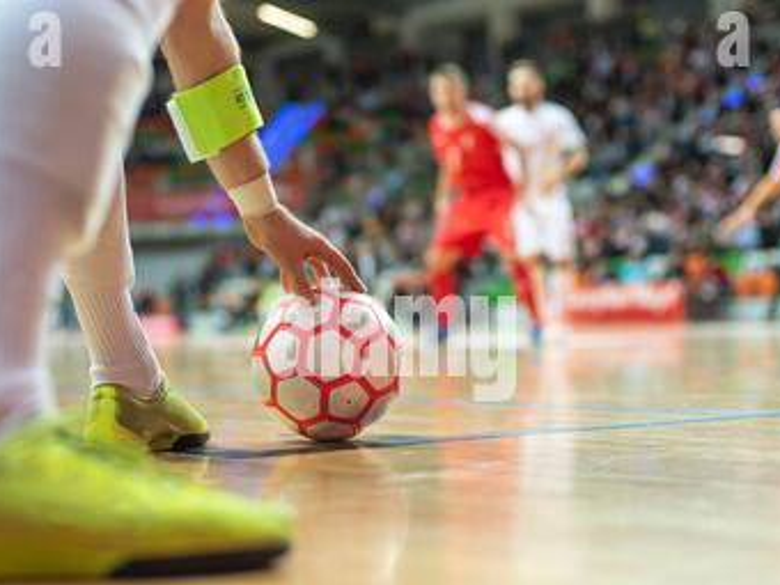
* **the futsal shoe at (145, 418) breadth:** 10 centimetres.
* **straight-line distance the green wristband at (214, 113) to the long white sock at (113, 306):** 34 centimetres.
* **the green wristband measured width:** 9 centimetres.
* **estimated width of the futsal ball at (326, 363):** 23 centimetres.
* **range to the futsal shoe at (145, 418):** 285 centimetres.
